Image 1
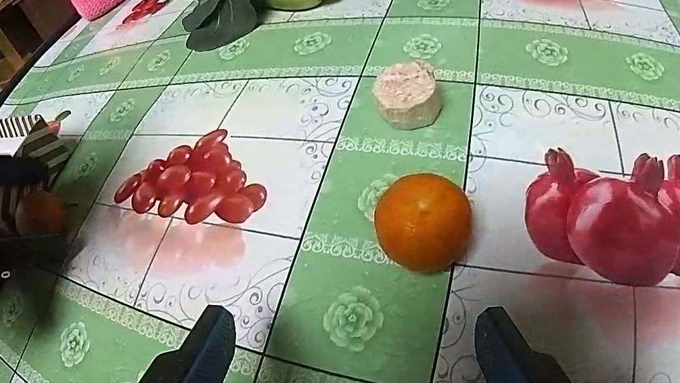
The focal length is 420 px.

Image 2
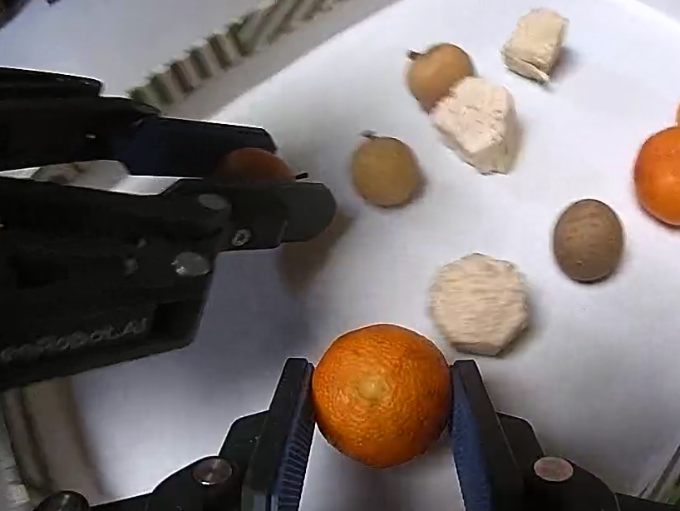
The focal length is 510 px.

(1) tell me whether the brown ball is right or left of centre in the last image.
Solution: right
